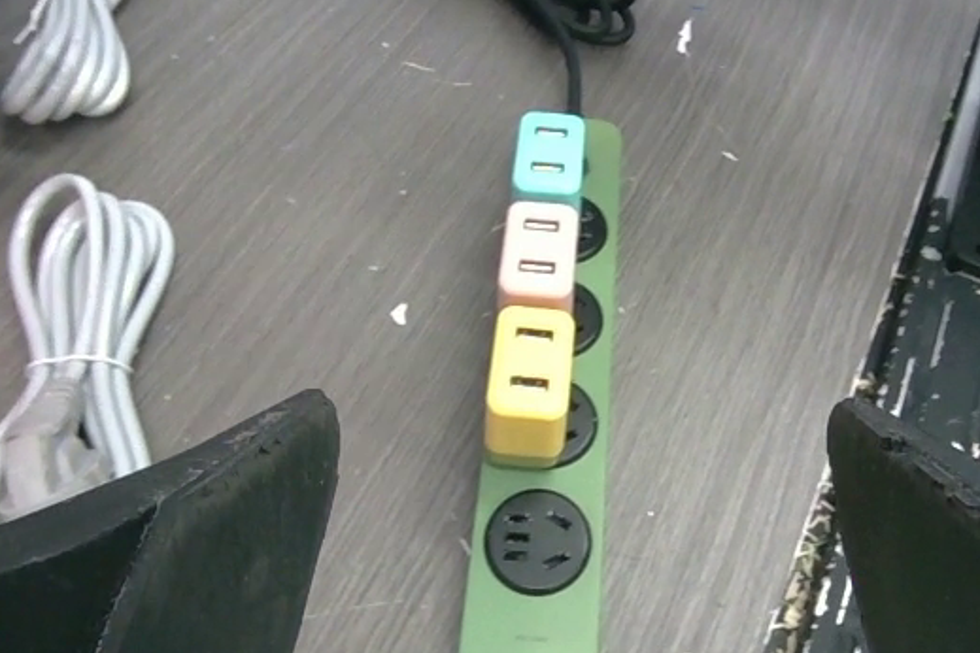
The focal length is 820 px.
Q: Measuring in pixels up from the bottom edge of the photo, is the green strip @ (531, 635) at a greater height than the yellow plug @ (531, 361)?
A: no
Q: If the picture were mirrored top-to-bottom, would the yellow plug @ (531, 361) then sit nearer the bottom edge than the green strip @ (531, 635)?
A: yes
